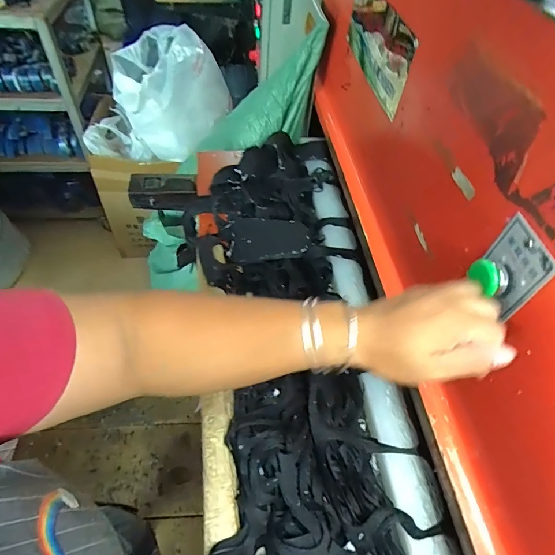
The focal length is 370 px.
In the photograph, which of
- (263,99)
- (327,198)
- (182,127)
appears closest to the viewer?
(327,198)

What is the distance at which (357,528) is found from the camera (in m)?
0.377

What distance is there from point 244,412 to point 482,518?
26.4cm

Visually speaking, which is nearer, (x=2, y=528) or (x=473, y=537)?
(x=2, y=528)

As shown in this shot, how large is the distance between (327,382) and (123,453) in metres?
0.990

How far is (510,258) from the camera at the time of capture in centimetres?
31.5

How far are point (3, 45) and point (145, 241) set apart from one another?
80.3 cm

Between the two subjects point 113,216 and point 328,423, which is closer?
point 328,423

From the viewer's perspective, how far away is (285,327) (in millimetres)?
309

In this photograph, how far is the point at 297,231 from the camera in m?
0.635

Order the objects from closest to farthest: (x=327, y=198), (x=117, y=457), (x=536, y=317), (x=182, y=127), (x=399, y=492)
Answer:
(x=536, y=317) → (x=399, y=492) → (x=327, y=198) → (x=117, y=457) → (x=182, y=127)

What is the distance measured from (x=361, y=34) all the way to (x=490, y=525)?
809mm

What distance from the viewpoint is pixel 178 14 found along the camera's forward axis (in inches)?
53.54

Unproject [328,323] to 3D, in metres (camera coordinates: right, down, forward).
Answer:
(0.043, 0.039, 0.312)

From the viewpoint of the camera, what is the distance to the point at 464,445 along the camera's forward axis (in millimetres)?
387

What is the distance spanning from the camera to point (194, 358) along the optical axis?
0.995 ft

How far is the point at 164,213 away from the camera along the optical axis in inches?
41.21

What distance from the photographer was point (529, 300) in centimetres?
29.9

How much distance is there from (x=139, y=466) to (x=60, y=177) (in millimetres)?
1149

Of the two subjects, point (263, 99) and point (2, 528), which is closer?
point (2, 528)

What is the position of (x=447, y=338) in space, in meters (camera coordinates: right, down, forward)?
(0.125, 0.045, 0.274)

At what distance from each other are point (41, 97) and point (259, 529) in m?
1.369

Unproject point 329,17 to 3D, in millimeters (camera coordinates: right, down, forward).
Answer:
(103, -516, 740)
